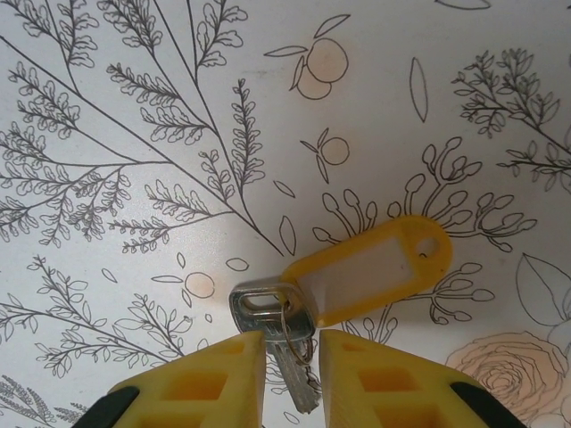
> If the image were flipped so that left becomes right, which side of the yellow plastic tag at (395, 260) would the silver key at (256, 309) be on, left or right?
Right.
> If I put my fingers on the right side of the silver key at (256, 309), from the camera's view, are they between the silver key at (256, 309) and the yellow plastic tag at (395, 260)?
Yes.
